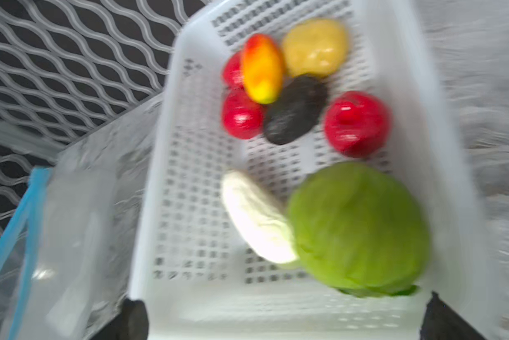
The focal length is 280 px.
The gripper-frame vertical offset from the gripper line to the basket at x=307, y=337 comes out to sixty-four millimetres down.
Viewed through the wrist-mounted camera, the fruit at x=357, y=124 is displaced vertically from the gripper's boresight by three millimetres up.
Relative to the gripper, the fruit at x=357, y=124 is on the right.
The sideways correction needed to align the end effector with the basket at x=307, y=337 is thirteen millimetres to the right.
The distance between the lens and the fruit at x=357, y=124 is two hundred thirty-nine millimetres.
